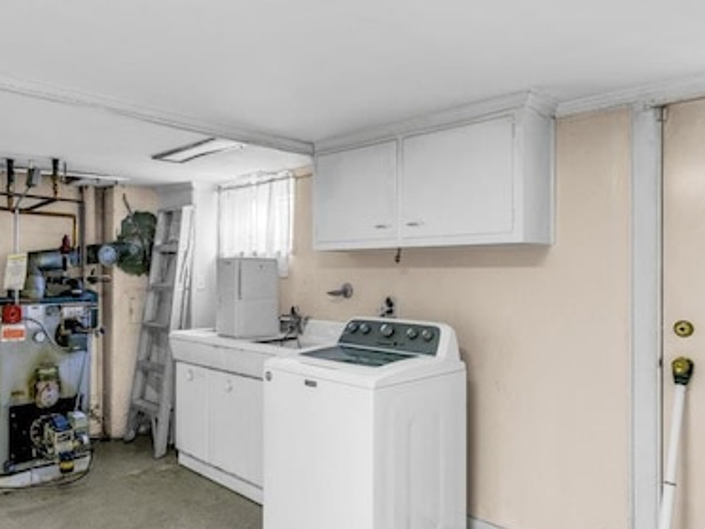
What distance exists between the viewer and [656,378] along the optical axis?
8.84ft

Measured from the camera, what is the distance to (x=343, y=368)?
264cm

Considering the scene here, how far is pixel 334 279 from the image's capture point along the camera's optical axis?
12.9 feet

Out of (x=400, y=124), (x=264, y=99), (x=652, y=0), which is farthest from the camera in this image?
(x=400, y=124)

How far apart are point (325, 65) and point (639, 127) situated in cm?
145

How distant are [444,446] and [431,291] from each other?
0.92m

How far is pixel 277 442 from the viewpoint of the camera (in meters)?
2.82

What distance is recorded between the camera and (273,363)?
286cm

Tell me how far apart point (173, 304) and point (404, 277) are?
2013 millimetres

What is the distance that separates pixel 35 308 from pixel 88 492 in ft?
4.24

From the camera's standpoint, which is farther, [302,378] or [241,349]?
[241,349]

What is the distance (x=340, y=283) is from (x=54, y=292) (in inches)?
86.1

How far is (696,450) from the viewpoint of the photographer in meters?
2.62

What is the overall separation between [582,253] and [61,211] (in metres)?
3.85

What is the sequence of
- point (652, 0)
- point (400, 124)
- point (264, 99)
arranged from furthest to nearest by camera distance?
point (400, 124)
point (264, 99)
point (652, 0)

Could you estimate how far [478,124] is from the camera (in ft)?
9.32

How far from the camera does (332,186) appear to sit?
3452mm

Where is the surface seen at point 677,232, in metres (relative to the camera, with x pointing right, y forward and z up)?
(1.37, 2.68, 0.13)

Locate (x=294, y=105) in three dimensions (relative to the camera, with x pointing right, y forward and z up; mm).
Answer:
(-287, 2710, 752)

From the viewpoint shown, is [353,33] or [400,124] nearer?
[353,33]

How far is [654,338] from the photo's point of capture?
270 centimetres

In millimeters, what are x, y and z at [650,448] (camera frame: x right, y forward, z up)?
(1288, 2685, -813)

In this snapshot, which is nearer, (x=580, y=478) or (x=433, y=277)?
(x=580, y=478)
